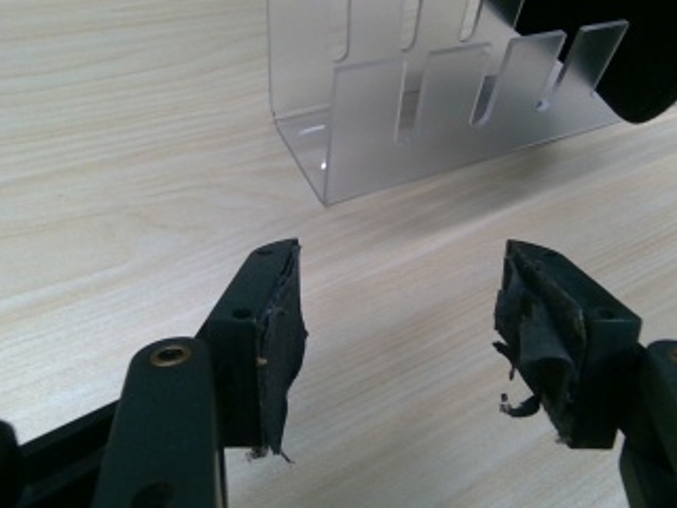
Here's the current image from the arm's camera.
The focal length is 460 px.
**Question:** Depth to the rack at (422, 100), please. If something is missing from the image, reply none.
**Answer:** Approximately 7.0 inches

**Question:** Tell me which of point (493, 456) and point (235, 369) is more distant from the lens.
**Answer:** Point (493, 456)

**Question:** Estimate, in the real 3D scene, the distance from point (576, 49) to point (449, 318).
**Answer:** Approximately 5.1 inches

